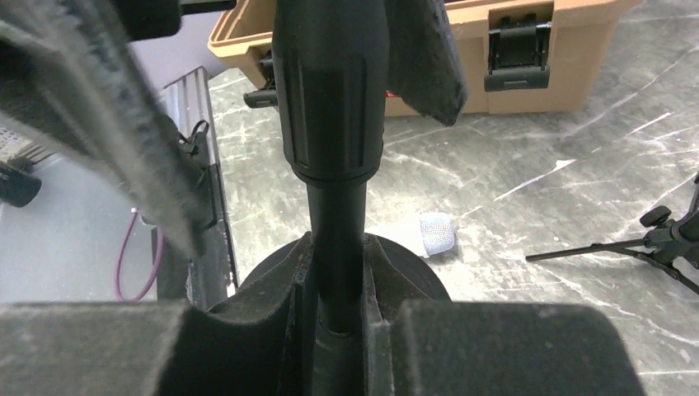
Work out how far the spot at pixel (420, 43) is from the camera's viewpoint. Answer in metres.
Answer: Approx. 0.104m
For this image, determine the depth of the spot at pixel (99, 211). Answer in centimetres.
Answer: Approx. 62.9cm
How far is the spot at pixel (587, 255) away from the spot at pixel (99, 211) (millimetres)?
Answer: Approx. 739mm
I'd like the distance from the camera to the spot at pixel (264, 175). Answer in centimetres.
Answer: Approx. 54.5cm
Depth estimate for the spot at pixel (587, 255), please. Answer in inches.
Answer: Approx. 13.8in
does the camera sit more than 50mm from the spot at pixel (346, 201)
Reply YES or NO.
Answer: YES
